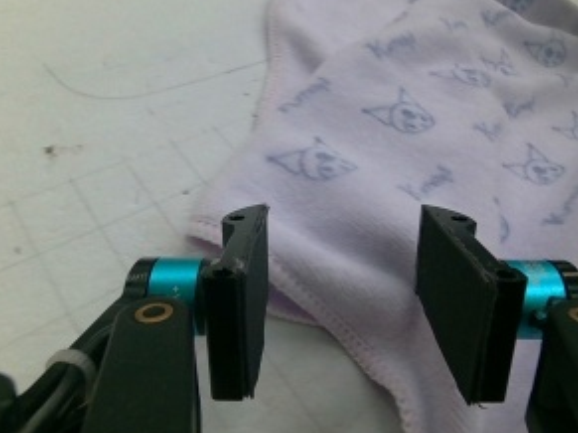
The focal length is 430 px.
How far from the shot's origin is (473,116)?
204 millimetres

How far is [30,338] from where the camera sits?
0.390 ft

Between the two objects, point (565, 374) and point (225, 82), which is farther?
point (225, 82)

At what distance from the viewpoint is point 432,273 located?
0.098m

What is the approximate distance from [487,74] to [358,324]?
0.178 metres

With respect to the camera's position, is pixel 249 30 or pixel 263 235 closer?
pixel 263 235

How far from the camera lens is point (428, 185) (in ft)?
0.559

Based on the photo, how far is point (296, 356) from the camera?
0.127m

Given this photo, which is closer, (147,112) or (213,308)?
(213,308)

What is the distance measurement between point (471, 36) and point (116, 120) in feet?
0.649

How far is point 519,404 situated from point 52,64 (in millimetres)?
218

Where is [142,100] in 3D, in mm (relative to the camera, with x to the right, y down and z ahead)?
(-63, -50, 187)

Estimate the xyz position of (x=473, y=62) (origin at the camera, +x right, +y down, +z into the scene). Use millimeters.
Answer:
(101, -84, 233)

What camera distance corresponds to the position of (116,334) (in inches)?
2.53

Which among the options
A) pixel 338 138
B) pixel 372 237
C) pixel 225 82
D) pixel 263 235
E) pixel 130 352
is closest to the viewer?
pixel 130 352

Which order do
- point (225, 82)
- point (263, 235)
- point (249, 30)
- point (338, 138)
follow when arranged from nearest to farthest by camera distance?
point (263, 235) → point (338, 138) → point (225, 82) → point (249, 30)

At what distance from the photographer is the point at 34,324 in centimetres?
12.1

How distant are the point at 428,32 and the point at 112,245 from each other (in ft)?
0.634

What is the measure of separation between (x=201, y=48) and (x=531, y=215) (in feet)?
0.571

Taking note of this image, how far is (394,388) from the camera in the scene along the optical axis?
4.13 inches

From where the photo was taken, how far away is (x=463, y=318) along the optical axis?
80 mm

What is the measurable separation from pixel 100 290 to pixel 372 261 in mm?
84

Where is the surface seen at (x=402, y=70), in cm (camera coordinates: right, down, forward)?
(5.6, -7.2, 21.1)
